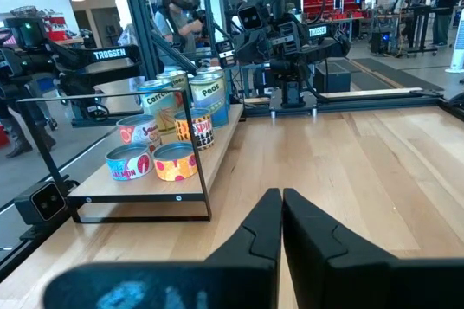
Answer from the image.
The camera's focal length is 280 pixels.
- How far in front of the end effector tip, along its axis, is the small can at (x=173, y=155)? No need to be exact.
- 28 centimetres
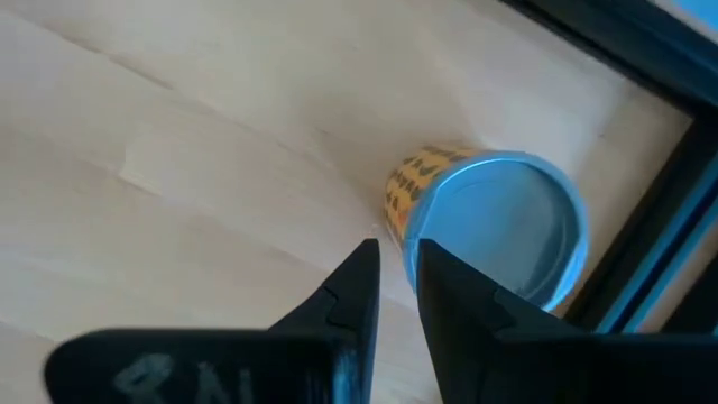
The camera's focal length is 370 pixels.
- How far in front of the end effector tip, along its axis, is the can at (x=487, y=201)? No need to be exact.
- 3 centimetres
